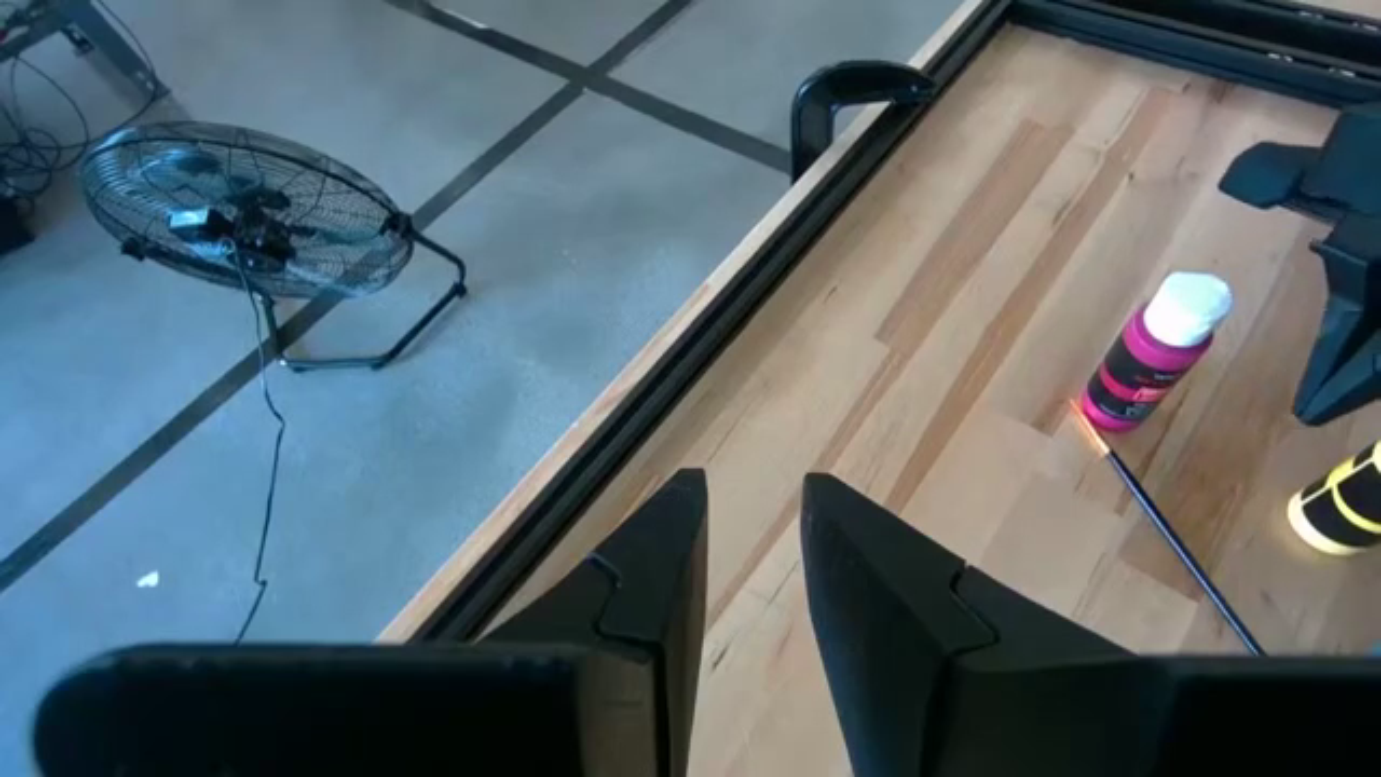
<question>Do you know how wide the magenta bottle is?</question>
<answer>Maybe 32 millimetres.</answer>
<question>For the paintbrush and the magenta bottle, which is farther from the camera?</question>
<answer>the paintbrush</answer>
